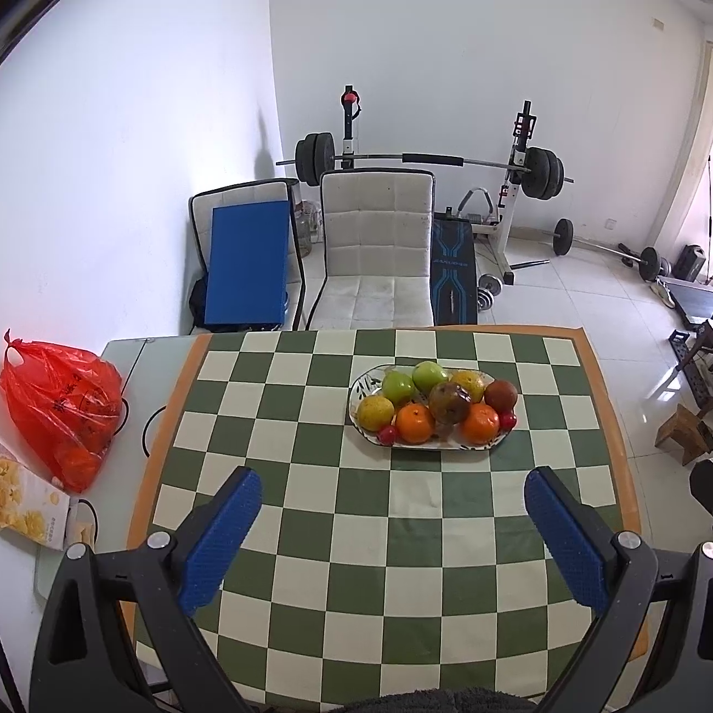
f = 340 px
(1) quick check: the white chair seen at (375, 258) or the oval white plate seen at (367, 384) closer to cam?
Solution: Pretty sure it's the oval white plate.
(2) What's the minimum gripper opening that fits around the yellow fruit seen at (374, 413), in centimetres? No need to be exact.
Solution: Just about 6 centimetres.
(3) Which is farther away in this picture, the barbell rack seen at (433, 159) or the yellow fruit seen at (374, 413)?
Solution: The barbell rack, by depth.
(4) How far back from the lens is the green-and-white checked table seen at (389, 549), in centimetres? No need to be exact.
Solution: Its depth is about 44 centimetres.
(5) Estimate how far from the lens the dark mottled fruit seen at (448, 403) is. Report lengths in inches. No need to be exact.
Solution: Looks like 19 inches.
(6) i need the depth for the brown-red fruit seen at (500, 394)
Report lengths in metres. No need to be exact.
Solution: Estimated at 0.52 metres.
